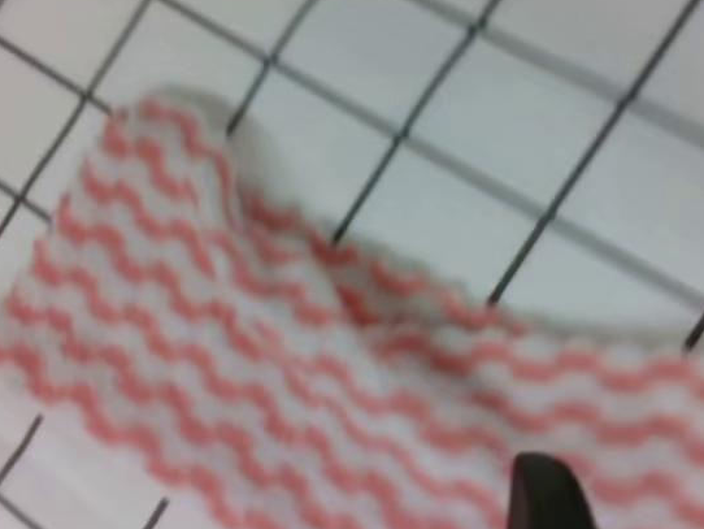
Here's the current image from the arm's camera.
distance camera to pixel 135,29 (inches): 9.7
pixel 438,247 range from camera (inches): 8.5
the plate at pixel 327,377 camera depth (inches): Not visible
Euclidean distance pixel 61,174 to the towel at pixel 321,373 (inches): 4.0
